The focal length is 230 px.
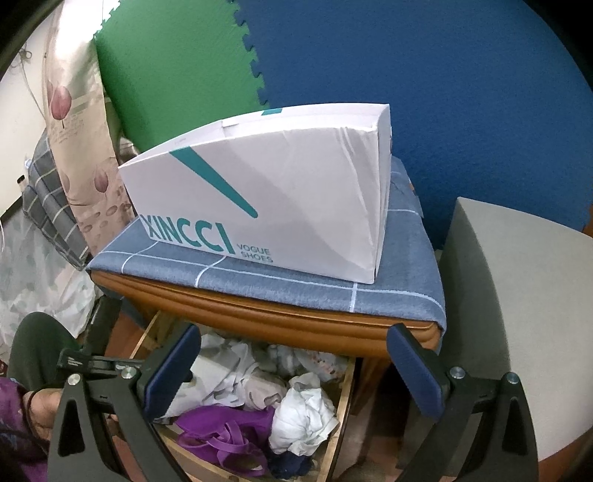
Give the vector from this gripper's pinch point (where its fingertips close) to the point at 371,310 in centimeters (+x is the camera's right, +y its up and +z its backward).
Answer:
(5.3, -0.1, -1.4)

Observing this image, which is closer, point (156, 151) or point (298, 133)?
point (298, 133)

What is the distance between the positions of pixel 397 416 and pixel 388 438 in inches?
2.52

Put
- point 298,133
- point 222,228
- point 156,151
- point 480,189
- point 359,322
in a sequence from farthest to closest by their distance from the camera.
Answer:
point 480,189 → point 156,151 → point 222,228 → point 359,322 → point 298,133

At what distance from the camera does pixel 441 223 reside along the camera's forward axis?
18.68 inches

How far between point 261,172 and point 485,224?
330mm

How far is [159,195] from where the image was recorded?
7.63 inches

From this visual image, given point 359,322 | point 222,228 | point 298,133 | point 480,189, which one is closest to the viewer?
point 298,133

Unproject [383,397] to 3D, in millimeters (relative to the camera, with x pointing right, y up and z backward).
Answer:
(232, -363, -463)

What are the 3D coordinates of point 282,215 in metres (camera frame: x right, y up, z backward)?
(-0.007, 0.027, -0.154)

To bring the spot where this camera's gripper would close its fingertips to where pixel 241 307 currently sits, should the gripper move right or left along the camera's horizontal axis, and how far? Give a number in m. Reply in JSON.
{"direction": "left", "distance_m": 0.040}

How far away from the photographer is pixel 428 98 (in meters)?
0.305

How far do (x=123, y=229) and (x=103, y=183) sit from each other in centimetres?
45.8

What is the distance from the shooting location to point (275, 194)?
0.472 ft

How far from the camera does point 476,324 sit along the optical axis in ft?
0.654

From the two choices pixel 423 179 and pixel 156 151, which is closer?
pixel 156 151

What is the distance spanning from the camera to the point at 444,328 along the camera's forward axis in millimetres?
136

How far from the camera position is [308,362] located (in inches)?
12.38

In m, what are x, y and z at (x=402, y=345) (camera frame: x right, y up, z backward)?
(0.050, -0.041, -0.089)

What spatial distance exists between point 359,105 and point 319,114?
6.2cm

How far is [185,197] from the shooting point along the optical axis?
0.180 metres

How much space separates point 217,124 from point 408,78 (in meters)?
0.378

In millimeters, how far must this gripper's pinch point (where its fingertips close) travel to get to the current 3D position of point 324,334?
36

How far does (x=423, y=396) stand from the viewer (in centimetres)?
6.4

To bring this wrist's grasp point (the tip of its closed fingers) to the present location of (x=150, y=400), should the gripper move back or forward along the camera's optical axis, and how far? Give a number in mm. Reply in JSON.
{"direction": "back", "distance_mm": 77}

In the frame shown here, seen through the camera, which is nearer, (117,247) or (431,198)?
(117,247)

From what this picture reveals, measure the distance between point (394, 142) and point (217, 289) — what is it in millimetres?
446
